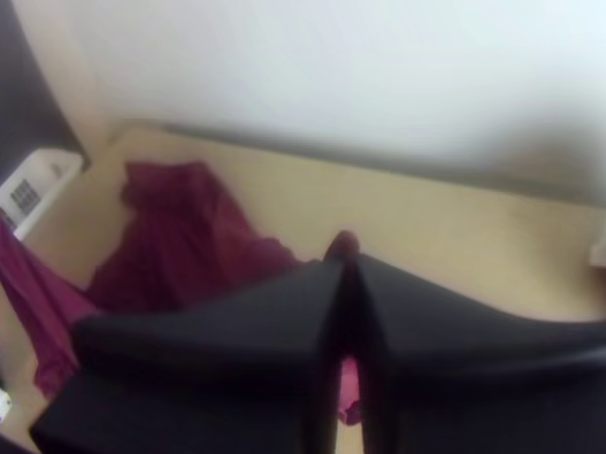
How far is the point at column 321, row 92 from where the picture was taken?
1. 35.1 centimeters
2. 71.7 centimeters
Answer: 2
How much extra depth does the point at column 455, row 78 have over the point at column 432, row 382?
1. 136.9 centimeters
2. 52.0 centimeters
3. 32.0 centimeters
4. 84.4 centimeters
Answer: 2
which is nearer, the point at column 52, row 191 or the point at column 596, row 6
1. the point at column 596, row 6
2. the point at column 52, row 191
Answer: 1
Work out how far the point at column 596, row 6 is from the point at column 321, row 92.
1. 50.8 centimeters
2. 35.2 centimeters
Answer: 1
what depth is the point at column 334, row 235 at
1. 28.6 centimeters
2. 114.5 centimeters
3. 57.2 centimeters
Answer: 3
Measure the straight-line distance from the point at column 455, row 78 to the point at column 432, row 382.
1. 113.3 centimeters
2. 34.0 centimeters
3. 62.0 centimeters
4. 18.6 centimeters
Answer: 3
